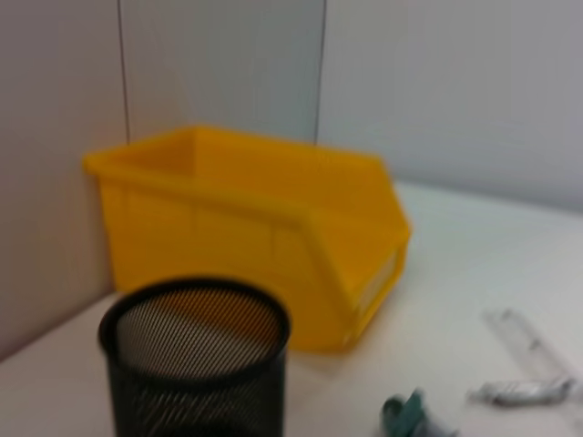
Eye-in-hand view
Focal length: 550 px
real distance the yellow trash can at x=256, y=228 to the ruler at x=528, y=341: 22.6 cm.
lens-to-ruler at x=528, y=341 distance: 42.0 cm.
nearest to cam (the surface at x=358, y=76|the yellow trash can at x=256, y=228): The yellow trash can at x=256, y=228.
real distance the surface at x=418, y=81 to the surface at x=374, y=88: 5.9 cm.
